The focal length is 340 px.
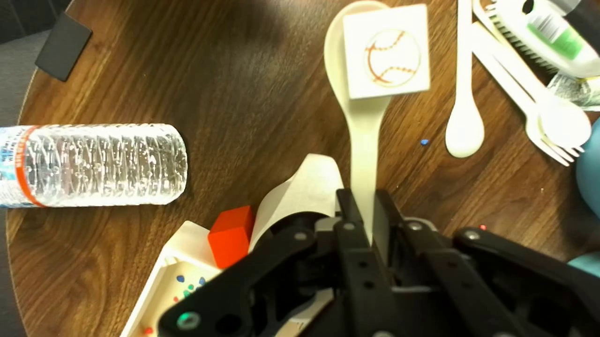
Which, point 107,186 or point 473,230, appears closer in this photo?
point 473,230

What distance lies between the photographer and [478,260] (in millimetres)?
114

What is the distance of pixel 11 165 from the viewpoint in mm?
240

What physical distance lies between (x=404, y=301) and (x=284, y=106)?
238 millimetres

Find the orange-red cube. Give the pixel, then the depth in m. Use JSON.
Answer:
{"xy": [229, 238], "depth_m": 0.264}

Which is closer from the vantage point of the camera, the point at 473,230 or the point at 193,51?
the point at 473,230

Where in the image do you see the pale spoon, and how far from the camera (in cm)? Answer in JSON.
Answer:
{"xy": [364, 140], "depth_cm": 15.3}

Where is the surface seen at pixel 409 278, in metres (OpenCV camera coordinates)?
(0.037, 0.037, 0.117)

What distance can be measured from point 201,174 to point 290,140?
0.087m

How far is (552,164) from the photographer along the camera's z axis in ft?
1.091

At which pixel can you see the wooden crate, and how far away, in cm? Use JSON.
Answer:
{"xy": [191, 240], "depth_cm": 28.9}

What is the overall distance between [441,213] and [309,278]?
0.253m

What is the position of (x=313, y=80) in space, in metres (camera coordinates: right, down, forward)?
(0.010, -0.081, 0.305)

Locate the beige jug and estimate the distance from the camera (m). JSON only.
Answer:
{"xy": [311, 185], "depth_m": 0.235}

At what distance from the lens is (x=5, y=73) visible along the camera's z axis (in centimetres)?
88.4

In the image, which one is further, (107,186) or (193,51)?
(193,51)

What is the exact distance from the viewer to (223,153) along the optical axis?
31.3 centimetres

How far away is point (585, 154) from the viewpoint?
0.320m

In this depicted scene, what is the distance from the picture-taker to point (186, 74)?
29.7 centimetres

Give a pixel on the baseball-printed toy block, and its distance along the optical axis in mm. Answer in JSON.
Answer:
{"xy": [389, 51], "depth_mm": 127}

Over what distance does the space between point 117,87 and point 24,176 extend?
0.099m

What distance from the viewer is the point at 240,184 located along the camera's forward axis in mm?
319
